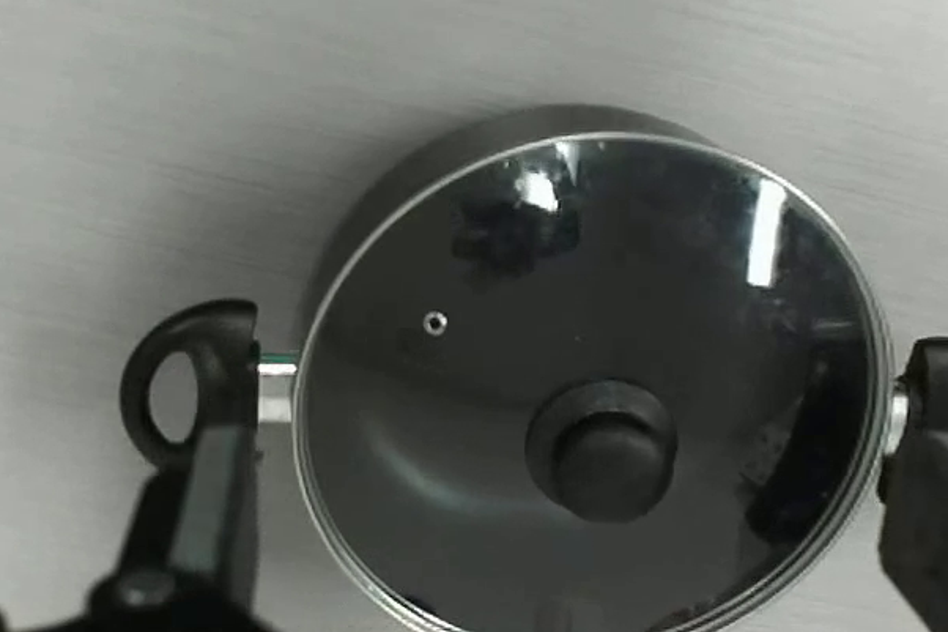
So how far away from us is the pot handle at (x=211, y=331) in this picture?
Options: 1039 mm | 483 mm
483 mm
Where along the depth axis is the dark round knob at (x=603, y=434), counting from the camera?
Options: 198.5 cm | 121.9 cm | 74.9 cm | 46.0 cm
46.0 cm
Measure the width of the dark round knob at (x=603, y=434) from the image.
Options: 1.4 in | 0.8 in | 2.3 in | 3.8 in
2.3 in
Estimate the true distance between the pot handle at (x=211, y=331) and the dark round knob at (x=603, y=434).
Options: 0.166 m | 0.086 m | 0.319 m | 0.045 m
0.166 m
